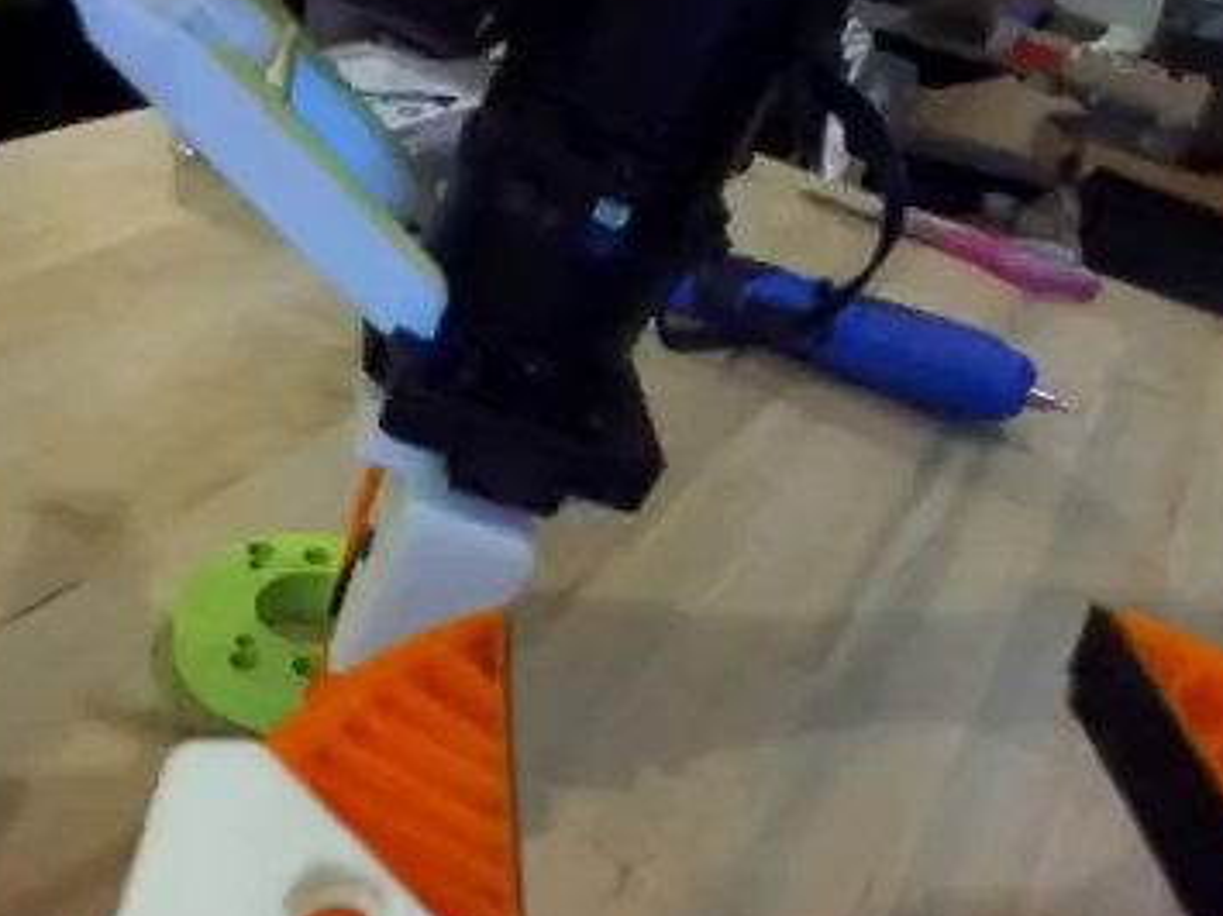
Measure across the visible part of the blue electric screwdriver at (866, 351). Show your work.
Actual size ≈ 4.3 cm
Edges: (858, 384), (880, 301)
Apparent size = √((880 - 858)² + (384 - 301)²) = 86 px
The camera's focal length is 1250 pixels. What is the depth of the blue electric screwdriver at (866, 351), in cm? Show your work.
Depth = focal length · actual size / apparent size = 1250 · 4.3 / 86 = 62.5 cm
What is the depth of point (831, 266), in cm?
80.0
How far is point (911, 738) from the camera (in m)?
0.444
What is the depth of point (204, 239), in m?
0.667
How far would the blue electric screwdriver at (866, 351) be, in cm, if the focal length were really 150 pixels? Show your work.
Depth = focal length · actual size / apparent size = 150 · 4.3 / 86 = 7.5 cm
